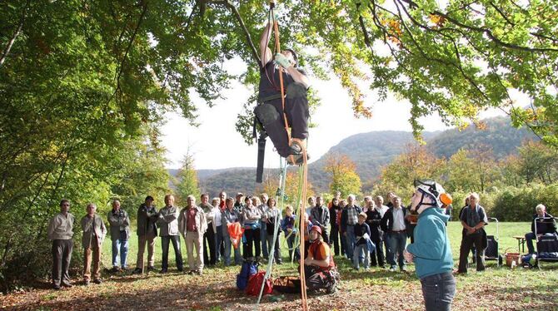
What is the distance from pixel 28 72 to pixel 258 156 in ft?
21.1

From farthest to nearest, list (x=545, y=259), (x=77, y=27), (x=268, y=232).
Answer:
(x=268, y=232), (x=545, y=259), (x=77, y=27)

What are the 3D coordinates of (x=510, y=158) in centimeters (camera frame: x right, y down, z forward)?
(4021, 51, 7200)

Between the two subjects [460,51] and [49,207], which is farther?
[49,207]

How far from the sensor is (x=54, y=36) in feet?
25.8

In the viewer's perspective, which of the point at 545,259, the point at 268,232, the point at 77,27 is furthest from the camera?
the point at 268,232

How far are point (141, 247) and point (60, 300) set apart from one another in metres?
2.83

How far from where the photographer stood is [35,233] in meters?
9.90

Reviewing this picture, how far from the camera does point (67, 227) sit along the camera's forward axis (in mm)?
9547

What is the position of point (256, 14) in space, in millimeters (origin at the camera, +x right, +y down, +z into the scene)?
(-603, -3717, 10898)

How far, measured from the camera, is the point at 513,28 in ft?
20.4

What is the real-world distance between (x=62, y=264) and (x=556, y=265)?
11.9 meters

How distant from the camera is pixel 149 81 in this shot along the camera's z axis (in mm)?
9055

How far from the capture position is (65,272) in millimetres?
9547

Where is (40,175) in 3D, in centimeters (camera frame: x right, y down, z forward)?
(-563, 48, 976)

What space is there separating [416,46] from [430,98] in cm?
147

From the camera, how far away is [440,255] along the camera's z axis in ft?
13.4

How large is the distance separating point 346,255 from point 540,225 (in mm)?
5063

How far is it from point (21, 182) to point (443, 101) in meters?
9.55

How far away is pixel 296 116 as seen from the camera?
4.21 metres

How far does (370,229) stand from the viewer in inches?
418

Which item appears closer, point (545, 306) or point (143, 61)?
point (545, 306)

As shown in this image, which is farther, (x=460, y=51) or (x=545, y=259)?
(x=545, y=259)
